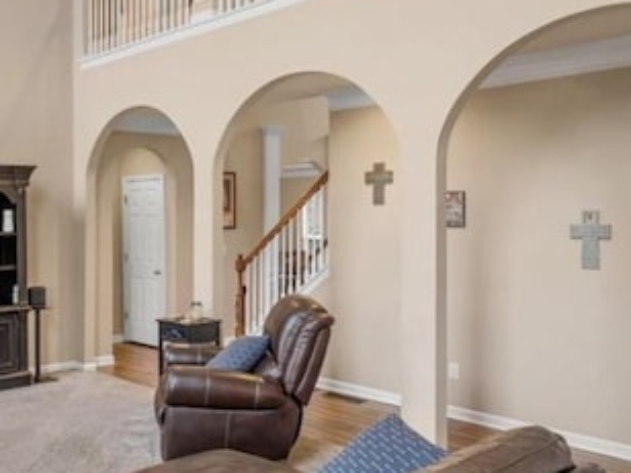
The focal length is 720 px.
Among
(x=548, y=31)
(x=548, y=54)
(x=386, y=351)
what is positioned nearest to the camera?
(x=548, y=31)

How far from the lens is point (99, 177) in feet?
25.1

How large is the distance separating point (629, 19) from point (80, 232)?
4987 millimetres

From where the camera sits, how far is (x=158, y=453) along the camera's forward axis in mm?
4480

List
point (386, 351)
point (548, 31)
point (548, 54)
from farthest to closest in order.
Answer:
1. point (386, 351)
2. point (548, 54)
3. point (548, 31)

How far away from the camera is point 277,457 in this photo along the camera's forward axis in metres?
4.29

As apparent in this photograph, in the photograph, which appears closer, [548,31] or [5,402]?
[548,31]

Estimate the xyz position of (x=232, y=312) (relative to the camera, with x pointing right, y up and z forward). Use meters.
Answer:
(-0.82, -0.73, 6.94)

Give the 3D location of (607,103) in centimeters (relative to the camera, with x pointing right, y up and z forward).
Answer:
(187, 88, 507)

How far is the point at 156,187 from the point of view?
843 centimetres

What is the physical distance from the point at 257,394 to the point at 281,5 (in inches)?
104

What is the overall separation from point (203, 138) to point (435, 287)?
2304 millimetres

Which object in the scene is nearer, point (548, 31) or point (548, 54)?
point (548, 31)

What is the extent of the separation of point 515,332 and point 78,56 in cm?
469

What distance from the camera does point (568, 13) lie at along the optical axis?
376 cm

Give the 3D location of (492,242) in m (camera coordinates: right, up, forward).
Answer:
(1.27, -0.04, 5.61)

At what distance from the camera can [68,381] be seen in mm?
6367

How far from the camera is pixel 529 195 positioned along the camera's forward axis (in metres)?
5.42

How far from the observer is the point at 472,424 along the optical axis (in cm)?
561

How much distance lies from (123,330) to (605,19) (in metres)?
6.44

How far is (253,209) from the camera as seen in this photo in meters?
9.38

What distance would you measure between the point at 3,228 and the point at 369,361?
11.4 feet

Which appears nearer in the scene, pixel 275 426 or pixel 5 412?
pixel 275 426
